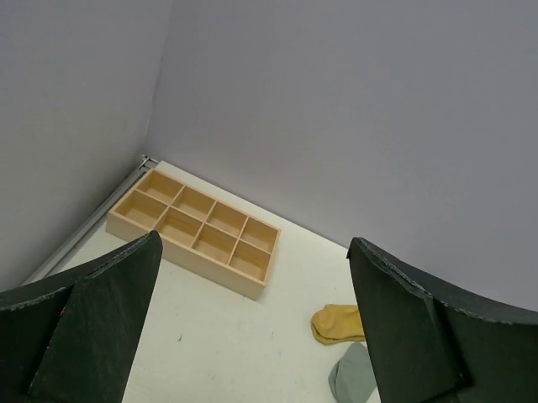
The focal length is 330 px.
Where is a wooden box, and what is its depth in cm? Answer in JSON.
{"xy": [213, 239], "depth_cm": 66.2}
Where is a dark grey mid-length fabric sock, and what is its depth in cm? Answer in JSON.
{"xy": [351, 379], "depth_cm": 58.3}
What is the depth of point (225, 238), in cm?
65.7
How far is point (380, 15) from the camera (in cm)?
53.6
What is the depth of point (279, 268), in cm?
71.4
